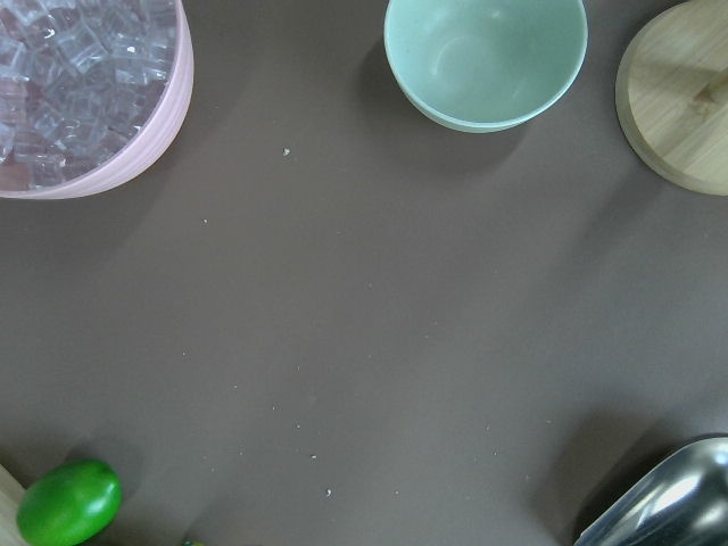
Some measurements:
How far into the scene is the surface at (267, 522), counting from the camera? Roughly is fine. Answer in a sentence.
Its depth is about 38 centimetres.
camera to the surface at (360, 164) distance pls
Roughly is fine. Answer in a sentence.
It's roughly 40 centimetres from the lens.
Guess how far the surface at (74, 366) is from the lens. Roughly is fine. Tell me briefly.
Close to 40 centimetres.
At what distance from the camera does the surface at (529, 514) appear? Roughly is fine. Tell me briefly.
37 centimetres from the camera.
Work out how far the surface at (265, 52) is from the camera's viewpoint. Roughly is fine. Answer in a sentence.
I'd estimate 42 centimetres.
